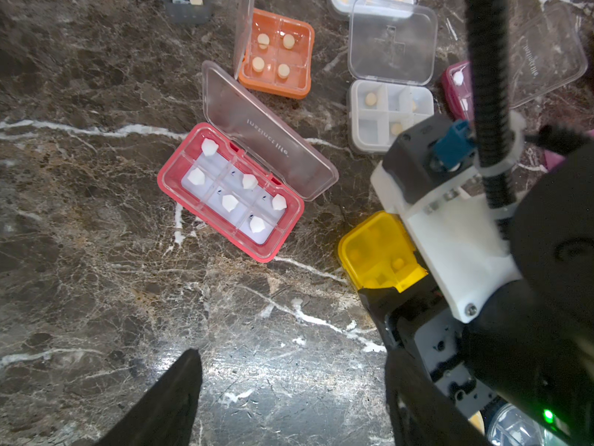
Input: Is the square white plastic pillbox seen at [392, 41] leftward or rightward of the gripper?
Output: Hmm, right.
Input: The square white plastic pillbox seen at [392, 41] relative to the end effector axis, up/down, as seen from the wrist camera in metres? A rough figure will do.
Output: Nudge it 0.13 meters up.
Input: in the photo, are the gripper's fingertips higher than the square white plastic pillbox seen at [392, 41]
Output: No.
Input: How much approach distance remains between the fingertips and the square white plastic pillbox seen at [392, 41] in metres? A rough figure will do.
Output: Close to 0.27 meters.
